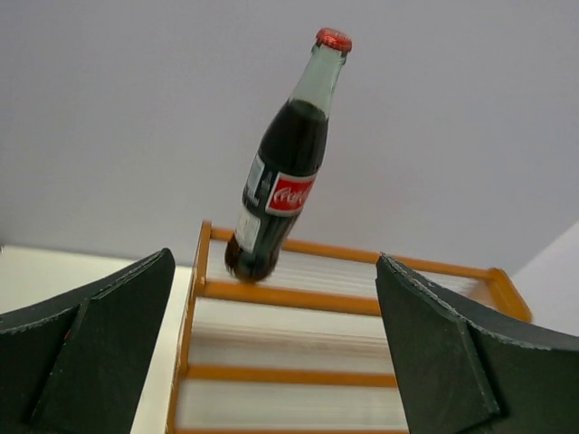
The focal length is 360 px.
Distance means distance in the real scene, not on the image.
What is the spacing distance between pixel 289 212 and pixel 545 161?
23.03 inches

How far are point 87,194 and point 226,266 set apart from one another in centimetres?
35.0

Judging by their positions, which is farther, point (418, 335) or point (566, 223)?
point (566, 223)

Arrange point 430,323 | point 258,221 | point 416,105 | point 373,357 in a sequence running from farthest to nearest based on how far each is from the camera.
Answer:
point 373,357, point 416,105, point 258,221, point 430,323

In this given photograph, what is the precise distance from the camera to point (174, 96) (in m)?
0.510

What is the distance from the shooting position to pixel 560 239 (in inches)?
32.78

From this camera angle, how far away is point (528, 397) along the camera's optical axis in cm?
5.7

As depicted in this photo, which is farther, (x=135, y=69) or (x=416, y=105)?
(x=416, y=105)

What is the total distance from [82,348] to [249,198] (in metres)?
0.275

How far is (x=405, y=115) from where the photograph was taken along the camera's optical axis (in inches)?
22.26

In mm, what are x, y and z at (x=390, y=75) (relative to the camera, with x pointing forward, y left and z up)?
(517, -150, 211)

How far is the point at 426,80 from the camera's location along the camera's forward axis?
20.79 inches

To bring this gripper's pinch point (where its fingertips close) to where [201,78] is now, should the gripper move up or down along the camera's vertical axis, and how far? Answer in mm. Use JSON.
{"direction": "up", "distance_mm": 216}

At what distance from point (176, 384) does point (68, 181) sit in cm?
38.3

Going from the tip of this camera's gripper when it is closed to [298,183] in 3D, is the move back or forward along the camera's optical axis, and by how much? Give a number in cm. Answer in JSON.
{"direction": "forward", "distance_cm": 17.9}

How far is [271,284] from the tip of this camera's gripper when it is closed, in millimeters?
303

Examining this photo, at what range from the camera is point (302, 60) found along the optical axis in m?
0.490

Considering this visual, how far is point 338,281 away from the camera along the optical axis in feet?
1.654

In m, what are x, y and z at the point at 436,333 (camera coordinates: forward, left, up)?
(0.088, -0.037, -0.029)

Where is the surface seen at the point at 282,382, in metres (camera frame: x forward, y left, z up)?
(0.491, 0.008, -0.228)

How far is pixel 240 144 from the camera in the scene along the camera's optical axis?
57.6 cm

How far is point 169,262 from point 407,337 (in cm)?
9.7

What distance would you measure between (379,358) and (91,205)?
64.7 centimetres

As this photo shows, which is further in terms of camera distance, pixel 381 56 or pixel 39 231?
pixel 39 231

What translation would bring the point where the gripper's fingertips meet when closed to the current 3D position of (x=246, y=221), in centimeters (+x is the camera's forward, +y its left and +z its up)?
(22.1, 3.8, 1.6)

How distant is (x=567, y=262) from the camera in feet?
2.662

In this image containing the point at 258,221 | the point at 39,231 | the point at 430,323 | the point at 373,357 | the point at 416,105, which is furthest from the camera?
the point at 373,357
